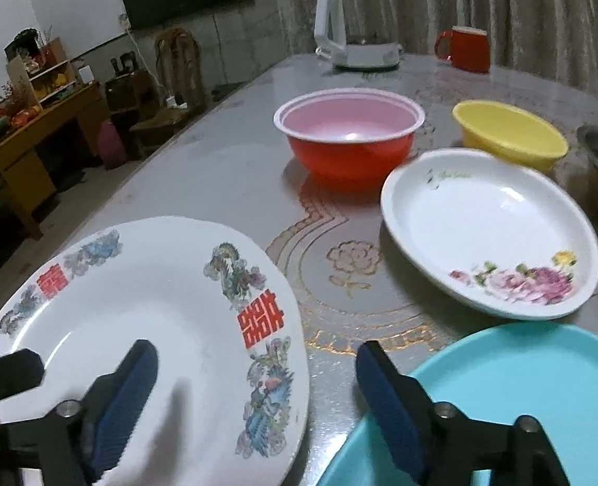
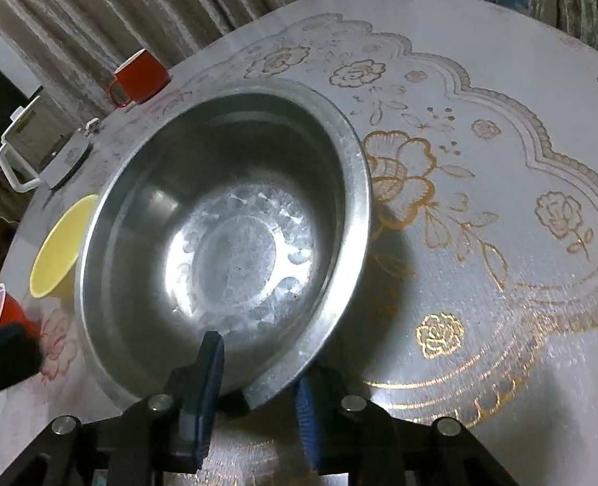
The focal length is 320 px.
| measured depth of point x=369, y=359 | 13.4 cm |
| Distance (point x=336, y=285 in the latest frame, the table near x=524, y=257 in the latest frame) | 10.3 cm |
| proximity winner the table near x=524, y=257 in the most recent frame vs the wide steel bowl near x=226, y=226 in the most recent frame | the table |
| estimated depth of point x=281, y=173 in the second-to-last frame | 27.9 cm |
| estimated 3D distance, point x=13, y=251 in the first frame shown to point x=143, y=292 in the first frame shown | 254.3 cm |
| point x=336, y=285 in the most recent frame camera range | 10.1 cm |
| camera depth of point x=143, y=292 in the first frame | 17.3 cm |
